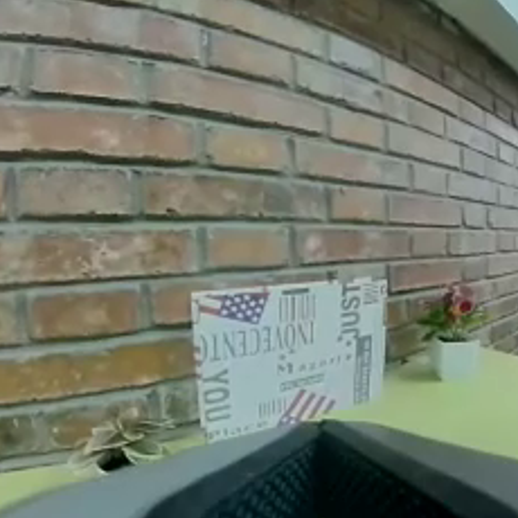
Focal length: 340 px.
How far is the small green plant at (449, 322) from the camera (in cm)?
51.9
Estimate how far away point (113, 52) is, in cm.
29.0
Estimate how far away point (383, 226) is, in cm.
53.5
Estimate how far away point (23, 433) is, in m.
0.258
